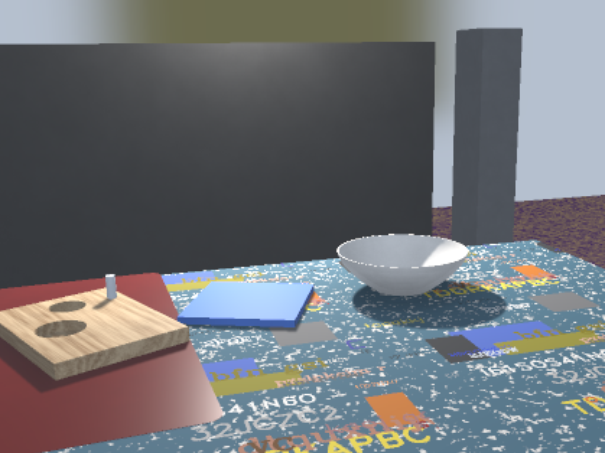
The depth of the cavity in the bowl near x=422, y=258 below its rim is 31 mm.
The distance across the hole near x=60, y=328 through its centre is 40 mm.
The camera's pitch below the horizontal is 13 degrees.
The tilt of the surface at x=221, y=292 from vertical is 90 degrees.
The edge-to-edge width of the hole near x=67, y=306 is 32 mm.
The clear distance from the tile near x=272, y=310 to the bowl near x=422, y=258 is 35 mm.
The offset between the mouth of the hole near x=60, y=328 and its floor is 9 mm.
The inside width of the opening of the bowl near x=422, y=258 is 127 mm.
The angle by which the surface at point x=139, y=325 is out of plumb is 90 degrees.
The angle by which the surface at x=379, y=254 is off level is 47 degrees.
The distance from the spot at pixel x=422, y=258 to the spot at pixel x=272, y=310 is 195 mm.
